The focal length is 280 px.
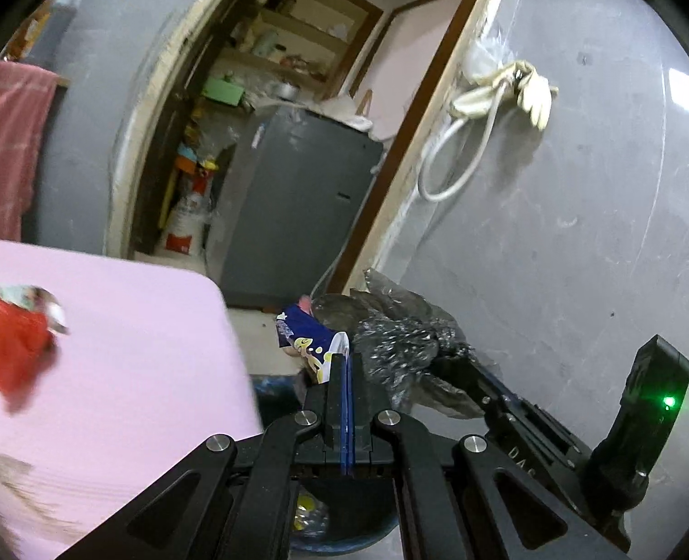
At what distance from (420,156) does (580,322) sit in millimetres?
603

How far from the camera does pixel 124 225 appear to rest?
48.9 cm

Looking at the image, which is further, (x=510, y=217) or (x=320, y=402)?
(x=510, y=217)

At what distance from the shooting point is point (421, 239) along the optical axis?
0.85 m

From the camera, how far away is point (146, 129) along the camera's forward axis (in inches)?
16.41

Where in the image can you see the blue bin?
(341, 541)

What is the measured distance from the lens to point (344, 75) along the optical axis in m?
1.53

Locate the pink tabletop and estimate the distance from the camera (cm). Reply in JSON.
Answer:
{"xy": [113, 329], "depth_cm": 19.0}

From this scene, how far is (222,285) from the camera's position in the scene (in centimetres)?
106.1

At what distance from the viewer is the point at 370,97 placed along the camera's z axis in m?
1.34

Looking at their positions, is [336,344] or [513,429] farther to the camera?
[336,344]

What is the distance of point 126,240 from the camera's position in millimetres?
528

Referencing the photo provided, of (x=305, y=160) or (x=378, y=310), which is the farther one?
(x=305, y=160)

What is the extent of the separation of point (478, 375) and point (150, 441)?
8.60 inches

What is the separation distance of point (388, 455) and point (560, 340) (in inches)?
23.76

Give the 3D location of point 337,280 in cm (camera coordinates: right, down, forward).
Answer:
(-2.3, 0.2, 94.7)

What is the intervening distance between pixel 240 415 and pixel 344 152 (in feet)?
3.41

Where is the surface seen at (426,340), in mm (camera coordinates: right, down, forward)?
(55, 40, 180)

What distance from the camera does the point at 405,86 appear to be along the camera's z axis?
1.09 metres

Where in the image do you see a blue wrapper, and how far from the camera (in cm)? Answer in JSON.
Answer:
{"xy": [305, 339], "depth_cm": 16.0}
